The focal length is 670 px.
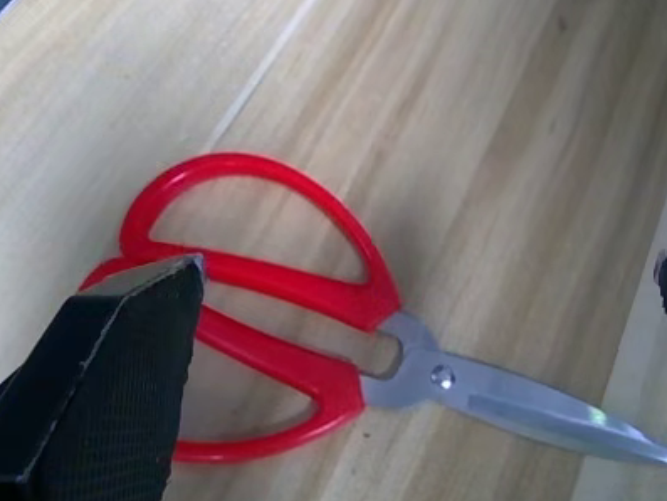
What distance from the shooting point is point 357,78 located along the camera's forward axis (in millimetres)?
225

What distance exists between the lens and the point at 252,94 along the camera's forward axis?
22.5cm

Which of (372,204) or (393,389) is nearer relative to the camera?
(393,389)

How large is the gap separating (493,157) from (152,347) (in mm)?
151

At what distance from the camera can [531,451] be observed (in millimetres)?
174

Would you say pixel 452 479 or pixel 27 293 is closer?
pixel 452 479

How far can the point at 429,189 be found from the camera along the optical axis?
20.7 cm

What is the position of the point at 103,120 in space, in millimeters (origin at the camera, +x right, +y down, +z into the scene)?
(-76, -44, 223)

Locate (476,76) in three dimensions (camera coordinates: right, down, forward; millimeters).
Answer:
(49, -60, 223)

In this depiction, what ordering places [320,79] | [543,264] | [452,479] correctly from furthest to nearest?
[320,79], [543,264], [452,479]

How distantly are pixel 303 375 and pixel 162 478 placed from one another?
0.095 meters

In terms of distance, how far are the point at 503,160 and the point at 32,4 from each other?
180 millimetres

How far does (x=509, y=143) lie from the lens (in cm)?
21.2

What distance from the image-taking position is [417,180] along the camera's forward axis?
0.208m

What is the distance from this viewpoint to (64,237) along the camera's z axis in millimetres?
205

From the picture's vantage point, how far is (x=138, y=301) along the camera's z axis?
8.3cm

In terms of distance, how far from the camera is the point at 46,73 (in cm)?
23.2

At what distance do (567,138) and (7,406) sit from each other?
7.40 inches

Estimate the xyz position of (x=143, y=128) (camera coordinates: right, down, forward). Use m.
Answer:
(-0.063, -0.040, 0.221)

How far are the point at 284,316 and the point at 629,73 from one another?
0.144m

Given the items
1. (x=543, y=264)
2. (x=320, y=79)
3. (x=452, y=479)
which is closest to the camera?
(x=452, y=479)

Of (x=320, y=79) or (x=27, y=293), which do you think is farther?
(x=320, y=79)

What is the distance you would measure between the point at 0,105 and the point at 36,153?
0.085 ft
